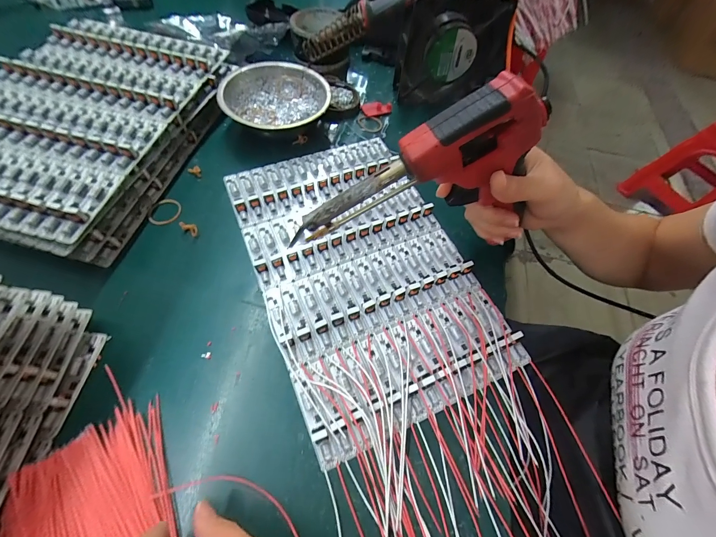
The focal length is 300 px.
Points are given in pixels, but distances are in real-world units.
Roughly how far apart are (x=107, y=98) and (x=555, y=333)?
2.050 feet

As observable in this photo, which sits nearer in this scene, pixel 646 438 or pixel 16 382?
pixel 16 382

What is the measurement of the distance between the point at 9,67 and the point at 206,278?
13.04 inches

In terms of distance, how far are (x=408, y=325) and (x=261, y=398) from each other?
0.444 feet

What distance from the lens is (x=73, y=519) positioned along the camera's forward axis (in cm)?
19.1

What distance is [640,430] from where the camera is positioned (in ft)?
0.741

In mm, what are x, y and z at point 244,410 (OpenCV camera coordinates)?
(-87, 109, 234)

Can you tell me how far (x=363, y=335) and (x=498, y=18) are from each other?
15.48 inches

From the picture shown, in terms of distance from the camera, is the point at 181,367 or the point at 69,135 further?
the point at 69,135

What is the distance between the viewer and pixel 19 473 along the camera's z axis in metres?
0.195

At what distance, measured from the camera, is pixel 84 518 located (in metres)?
0.193

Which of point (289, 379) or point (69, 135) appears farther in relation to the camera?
point (69, 135)

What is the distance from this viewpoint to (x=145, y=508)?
0.650 ft

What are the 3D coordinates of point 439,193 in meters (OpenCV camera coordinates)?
(0.066, -0.061, 0.247)

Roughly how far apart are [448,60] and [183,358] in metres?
0.443

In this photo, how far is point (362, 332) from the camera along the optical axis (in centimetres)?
26.5

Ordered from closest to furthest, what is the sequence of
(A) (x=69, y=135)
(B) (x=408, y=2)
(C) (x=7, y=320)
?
(C) (x=7, y=320) → (A) (x=69, y=135) → (B) (x=408, y=2)

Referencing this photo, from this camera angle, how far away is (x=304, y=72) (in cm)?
39.2

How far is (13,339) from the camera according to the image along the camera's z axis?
0.635ft

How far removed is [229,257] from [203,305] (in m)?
0.052

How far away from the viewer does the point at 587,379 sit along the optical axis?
14.03 inches

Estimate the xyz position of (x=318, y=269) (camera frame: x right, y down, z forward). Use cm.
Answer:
(-3.8, 0.1, 29.2)

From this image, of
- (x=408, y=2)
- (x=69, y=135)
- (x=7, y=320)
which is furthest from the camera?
(x=408, y=2)
